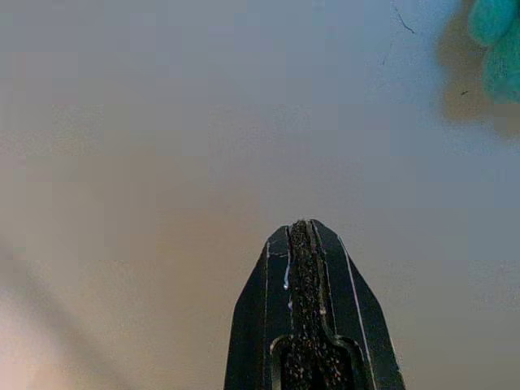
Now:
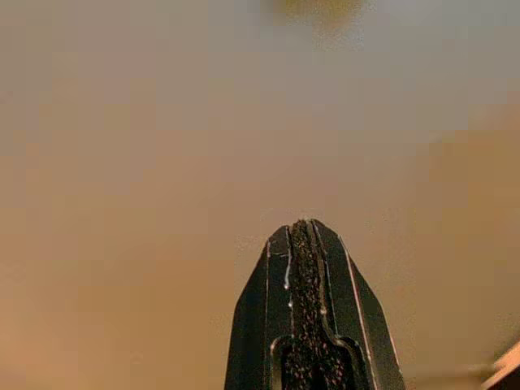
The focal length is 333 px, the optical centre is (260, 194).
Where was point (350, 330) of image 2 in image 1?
on the gripper
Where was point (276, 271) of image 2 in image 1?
on the gripper
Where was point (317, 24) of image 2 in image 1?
out of view
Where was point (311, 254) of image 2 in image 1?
on the gripper
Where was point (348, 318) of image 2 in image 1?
on the gripper
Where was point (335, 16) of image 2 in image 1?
out of view
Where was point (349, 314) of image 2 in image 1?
on the gripper
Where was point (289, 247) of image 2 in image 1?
on the gripper
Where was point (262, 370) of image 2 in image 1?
on the gripper
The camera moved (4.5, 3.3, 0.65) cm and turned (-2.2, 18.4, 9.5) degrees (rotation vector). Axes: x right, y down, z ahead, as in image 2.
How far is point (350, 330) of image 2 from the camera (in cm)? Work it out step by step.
In image 1: it moves with the camera, so can't triangulate
Depth by eye ≈ 6.7 cm
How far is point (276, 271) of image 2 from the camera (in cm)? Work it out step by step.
In image 1: it moves with the camera, so can't triangulate
Depth by eye ≈ 8.0 cm
